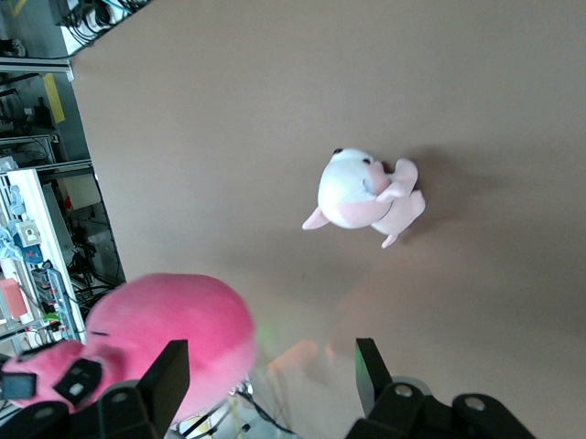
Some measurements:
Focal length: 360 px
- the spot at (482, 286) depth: 22 in
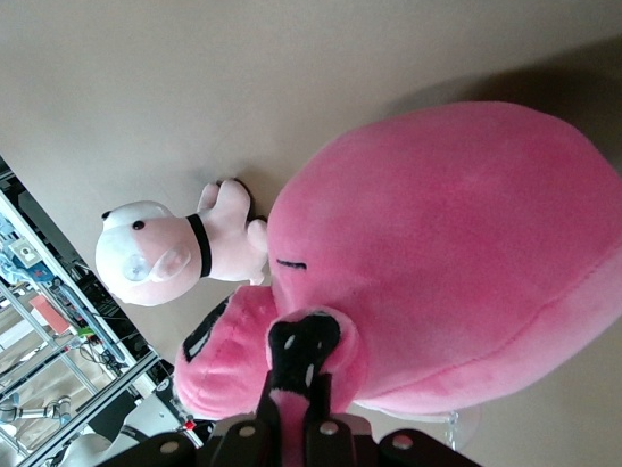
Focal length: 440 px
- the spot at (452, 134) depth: 7 in
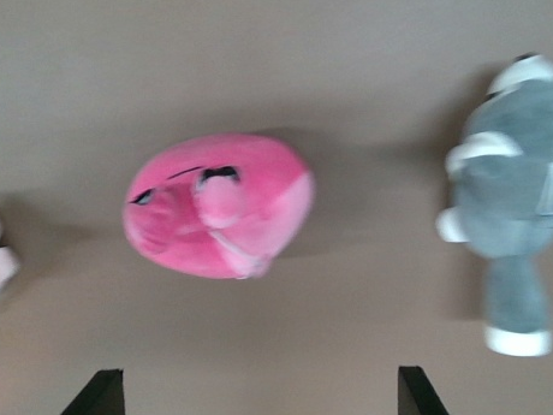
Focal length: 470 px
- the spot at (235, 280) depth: 23 in
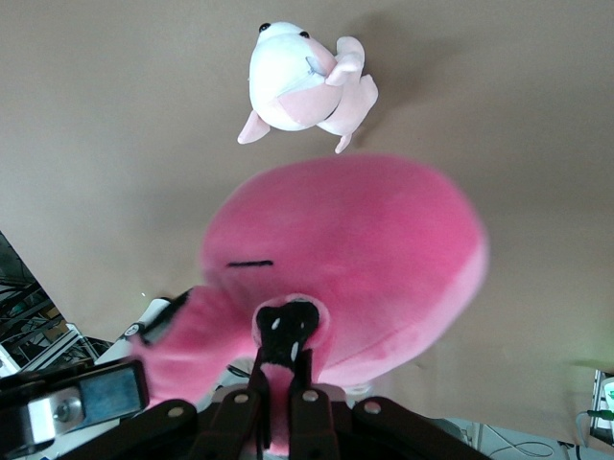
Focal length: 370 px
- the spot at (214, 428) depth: 4 in
